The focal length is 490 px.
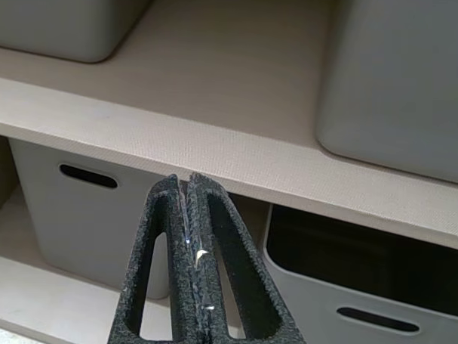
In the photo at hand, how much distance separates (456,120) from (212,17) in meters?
0.335

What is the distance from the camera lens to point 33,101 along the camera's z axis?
1.515 ft

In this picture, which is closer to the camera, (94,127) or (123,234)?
(94,127)

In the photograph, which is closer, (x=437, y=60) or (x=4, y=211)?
(x=437, y=60)

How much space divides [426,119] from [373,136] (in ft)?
0.135

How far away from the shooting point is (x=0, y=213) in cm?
85.3

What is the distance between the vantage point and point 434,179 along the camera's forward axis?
45.9 cm

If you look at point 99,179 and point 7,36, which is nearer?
point 7,36

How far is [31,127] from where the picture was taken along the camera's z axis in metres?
0.434

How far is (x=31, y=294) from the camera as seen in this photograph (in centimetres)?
75.4

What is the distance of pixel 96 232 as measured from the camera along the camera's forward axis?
68.3 cm

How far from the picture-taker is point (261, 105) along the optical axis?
1.669 ft

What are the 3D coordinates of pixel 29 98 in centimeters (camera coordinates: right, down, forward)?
(-19.7, -7.4, 46.5)

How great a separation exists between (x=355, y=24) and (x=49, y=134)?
268 mm

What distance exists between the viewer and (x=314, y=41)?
618 millimetres

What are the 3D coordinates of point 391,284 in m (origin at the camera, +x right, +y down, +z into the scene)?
(0.243, 0.173, 0.795)

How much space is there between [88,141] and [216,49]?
21.0 centimetres
